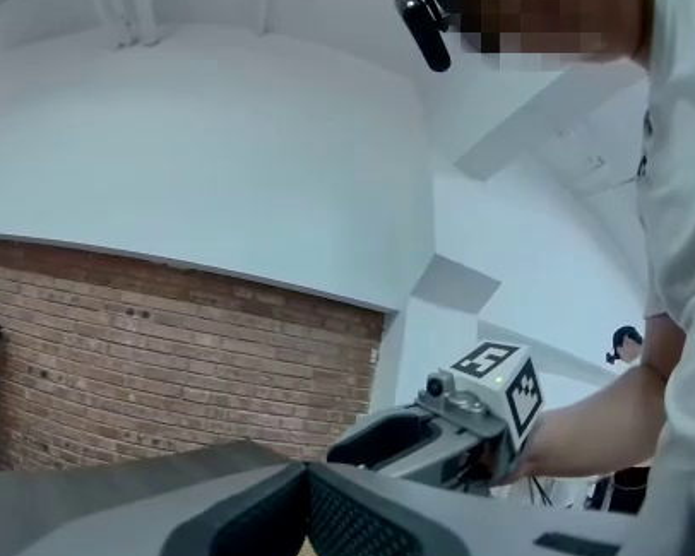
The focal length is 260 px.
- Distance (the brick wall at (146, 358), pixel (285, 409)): 0.62 m.
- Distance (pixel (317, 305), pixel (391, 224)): 0.50 m.
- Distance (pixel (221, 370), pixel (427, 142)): 1.58 m.
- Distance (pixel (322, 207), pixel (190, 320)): 0.72 m.
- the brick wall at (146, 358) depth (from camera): 0.80 m.
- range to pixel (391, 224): 1.21 m.
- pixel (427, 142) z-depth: 1.45 m.
